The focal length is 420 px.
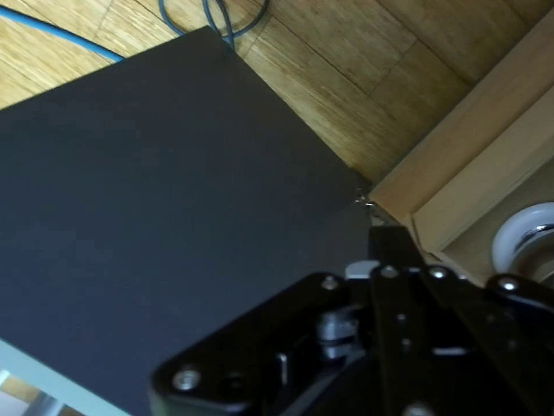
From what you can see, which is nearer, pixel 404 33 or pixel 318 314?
pixel 318 314

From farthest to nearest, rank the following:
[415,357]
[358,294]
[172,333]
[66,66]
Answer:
[66,66] > [172,333] > [358,294] > [415,357]

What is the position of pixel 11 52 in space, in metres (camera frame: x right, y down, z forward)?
(-0.535, -0.314, 0.905)

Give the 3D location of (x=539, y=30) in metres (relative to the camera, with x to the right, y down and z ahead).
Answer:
(0.412, -0.279, 0.637)

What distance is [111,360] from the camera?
9.20 inches

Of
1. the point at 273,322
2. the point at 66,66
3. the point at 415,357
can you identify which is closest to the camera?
the point at 415,357

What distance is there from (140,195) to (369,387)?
0.278m

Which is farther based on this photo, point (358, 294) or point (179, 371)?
point (358, 294)

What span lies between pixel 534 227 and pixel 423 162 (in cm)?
22.9

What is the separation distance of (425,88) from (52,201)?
2.413 ft

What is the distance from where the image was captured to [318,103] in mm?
864

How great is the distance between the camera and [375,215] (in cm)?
71.7

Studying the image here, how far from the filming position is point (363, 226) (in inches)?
28.13

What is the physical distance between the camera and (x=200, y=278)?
32.4 centimetres

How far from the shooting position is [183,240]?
337 millimetres

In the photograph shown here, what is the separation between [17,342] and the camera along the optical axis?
0.677ft

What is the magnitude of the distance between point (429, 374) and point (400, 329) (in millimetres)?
16

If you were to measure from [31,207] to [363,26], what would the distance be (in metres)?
0.695

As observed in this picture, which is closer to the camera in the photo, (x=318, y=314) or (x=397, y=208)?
(x=318, y=314)

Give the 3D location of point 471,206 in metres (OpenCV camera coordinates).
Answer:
(0.320, -0.002, 0.675)

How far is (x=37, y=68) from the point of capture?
35.98 inches

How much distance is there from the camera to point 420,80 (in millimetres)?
812

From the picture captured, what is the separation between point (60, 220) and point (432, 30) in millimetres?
734
